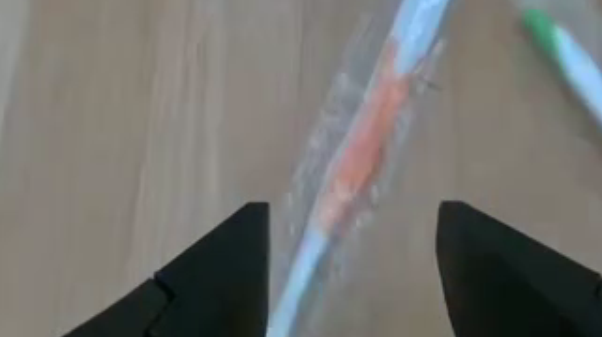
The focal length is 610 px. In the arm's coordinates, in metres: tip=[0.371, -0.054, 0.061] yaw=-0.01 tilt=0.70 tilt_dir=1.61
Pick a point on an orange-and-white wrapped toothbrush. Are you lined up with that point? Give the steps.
Orange-and-white wrapped toothbrush: at (374, 102)
Where the gripper would land if lowered straight down: (340, 263)
Gap right in the image ≈ 0.012 m
Gap up in the image ≈ 0.048 m
Image right, in the arm's axes = (cos(yaw), sin(yaw)) = (cos(-0.01), sin(-0.01)) = (1.000, -0.010)
Image up, in the arm's axes = (-sin(yaw), cos(yaw)) = (0.010, 1.000)
Move = gap right × image right + gap up × image up = 0.012 × (1.000, -0.010) + 0.048 × (0.010, 1.000) = (0.012, 0.048) m
New position = tip + move = (0.371, -0.054) + (0.012, 0.048) = (0.383, -0.006) m
Distance to move = √(0.012² + 0.048²) = 0.049 m
Lined up (within 0.02 m)? 0.049 ≥ 0.02, so no
